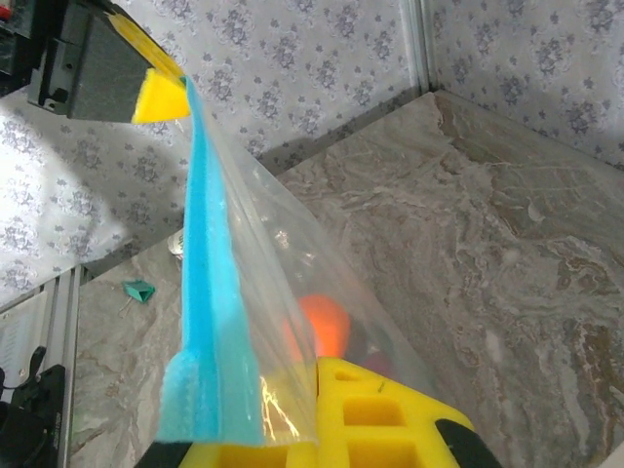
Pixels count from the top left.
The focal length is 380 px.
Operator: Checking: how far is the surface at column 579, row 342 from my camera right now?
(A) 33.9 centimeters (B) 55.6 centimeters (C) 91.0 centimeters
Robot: (A)
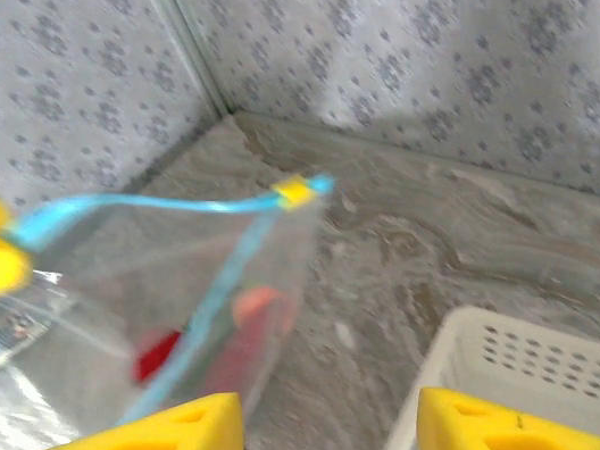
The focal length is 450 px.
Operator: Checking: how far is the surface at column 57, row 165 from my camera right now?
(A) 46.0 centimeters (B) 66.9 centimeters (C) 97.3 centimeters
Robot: (B)
